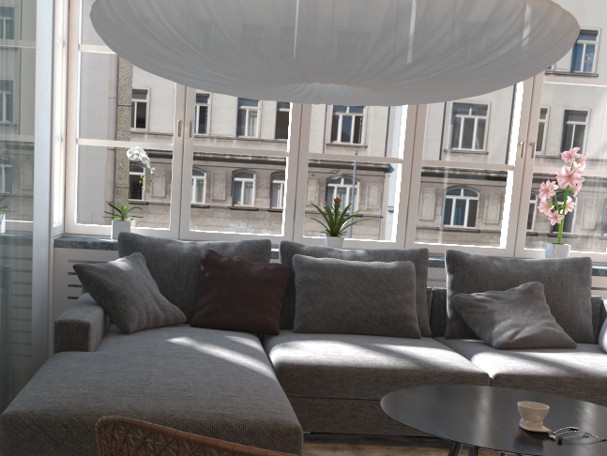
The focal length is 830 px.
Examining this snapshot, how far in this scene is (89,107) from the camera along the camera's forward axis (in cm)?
6073

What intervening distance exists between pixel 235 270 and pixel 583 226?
5073cm

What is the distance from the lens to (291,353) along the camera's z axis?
3730mm

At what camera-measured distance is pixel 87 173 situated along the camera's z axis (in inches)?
2392

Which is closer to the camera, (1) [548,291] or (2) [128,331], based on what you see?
(2) [128,331]

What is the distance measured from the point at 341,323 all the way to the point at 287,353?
0.57 m

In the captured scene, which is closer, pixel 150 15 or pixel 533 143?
pixel 150 15

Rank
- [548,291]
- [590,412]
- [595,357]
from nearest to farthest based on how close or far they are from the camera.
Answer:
[590,412] < [595,357] < [548,291]

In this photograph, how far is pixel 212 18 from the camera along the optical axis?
83.7 inches

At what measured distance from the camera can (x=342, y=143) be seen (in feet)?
193

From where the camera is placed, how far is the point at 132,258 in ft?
13.8

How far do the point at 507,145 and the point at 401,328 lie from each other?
51.2m

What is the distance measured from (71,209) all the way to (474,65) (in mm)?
3166

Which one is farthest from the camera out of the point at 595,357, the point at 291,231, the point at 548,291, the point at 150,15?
the point at 291,231

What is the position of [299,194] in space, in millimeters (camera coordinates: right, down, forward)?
(-25, -196, 5074)

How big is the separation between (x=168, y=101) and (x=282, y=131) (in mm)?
8762

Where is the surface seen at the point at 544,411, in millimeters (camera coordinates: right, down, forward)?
(717, 546, 2485)

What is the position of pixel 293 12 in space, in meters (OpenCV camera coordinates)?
(-0.03, -0.51, 2.06)

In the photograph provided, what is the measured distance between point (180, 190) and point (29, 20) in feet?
4.88

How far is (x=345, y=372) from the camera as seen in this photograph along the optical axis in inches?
142

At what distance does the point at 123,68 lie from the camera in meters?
60.4

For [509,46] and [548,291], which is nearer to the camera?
[509,46]

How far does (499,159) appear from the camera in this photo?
53810 millimetres
